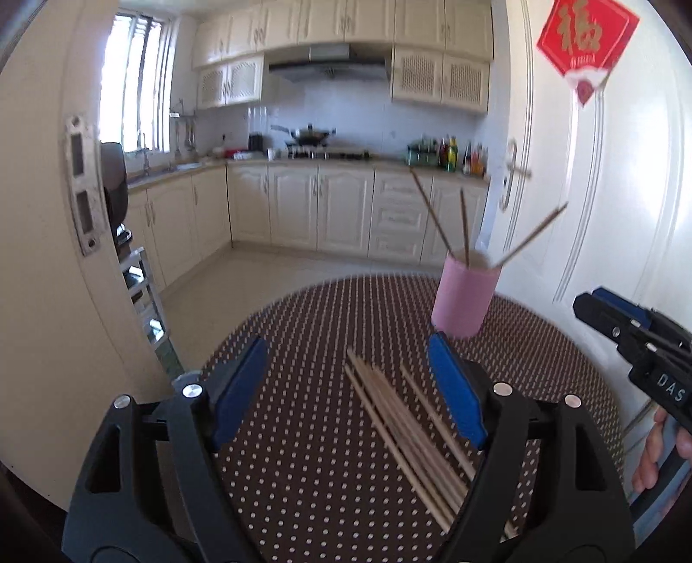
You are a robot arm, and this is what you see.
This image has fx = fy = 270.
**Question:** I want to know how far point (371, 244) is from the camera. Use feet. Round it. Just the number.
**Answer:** 6

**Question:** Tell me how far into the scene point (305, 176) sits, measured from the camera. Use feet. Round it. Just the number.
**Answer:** 6

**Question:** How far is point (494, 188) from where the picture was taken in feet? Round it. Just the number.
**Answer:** 5

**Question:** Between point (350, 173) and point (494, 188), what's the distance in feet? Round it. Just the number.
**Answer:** 3

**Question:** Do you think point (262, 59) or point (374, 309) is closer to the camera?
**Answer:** point (374, 309)

